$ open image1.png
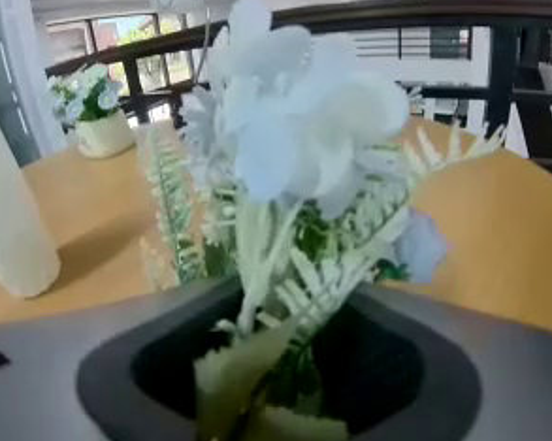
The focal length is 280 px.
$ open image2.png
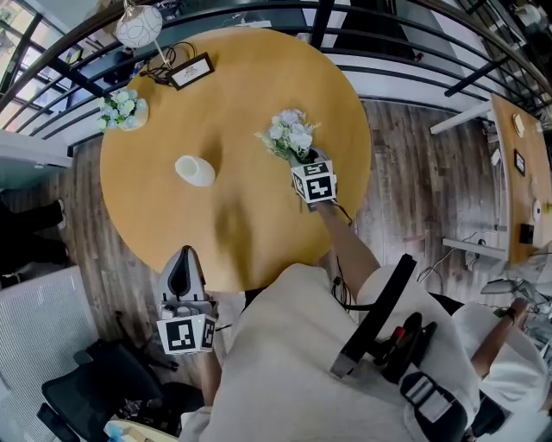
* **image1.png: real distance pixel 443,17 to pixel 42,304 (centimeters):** 82.5
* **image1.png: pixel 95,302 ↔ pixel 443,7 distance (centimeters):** 77.8
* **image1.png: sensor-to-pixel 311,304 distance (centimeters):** 9.0
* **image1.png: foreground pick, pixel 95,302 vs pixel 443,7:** pixel 95,302
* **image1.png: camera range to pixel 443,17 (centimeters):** 46.6
